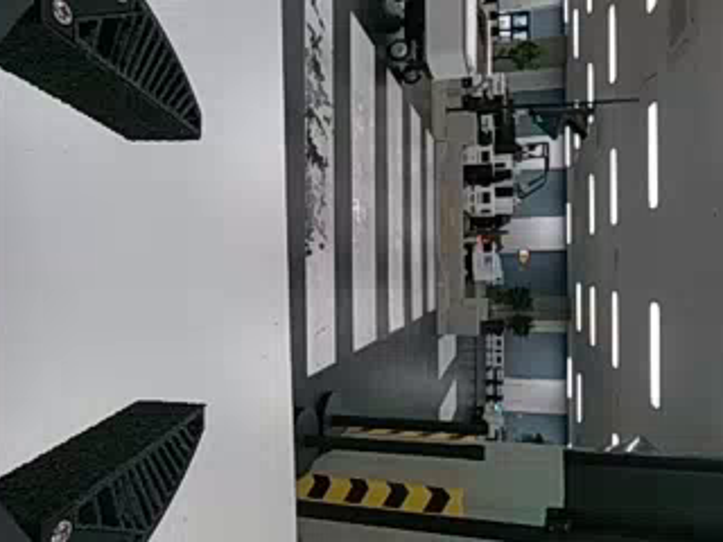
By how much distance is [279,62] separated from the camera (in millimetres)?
603

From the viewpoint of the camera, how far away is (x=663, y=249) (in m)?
5.437

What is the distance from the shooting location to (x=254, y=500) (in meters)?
0.542

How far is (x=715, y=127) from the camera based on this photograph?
400.4cm

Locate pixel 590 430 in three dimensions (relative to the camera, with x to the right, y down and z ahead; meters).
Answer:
(4.925, 3.426, 10.280)

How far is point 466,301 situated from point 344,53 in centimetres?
528.0

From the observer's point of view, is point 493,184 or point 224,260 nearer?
point 224,260

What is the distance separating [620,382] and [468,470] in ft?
20.585

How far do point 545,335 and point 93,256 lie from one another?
13.484 metres

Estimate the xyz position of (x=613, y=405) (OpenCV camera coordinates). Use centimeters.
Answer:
(426.3, 227.8, 807.9)

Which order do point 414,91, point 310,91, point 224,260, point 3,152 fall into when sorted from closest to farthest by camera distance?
point 3,152 < point 224,260 < point 310,91 < point 414,91

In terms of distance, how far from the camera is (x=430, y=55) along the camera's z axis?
4065 mm

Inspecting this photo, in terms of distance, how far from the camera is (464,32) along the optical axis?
3948 mm

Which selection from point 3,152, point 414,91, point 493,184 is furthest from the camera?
point 493,184

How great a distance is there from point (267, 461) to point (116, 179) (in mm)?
360

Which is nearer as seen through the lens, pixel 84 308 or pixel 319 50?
pixel 84 308

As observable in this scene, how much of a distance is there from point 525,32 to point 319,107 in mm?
11984

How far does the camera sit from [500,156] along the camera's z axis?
9659 mm

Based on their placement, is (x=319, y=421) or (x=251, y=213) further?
(x=319, y=421)

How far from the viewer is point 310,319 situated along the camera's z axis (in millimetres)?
2579

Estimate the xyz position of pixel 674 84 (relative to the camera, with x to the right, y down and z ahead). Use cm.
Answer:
(331.2, -197.7, 499.1)

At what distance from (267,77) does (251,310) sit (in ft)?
0.892

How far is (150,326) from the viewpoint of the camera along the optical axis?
0.399 metres
